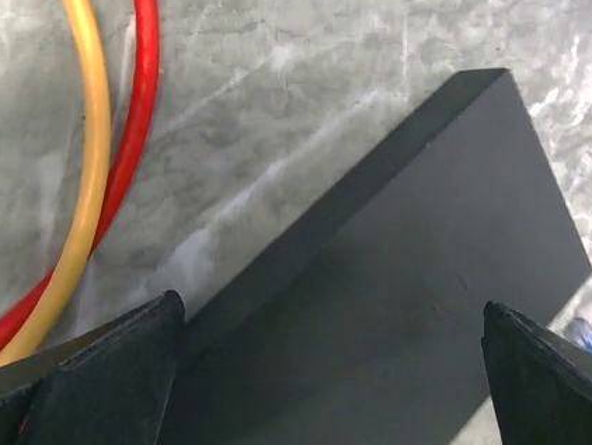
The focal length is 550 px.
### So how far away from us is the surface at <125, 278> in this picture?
It's 16.0 centimetres away.

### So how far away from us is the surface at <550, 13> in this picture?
It's 21.3 centimetres away.

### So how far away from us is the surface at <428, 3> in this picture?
It's 18.8 centimetres away.

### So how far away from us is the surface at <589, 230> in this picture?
It's 24.9 centimetres away.

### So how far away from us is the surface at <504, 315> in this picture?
It's 12.6 centimetres away.

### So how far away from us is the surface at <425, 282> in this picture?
It's 17.6 centimetres away.

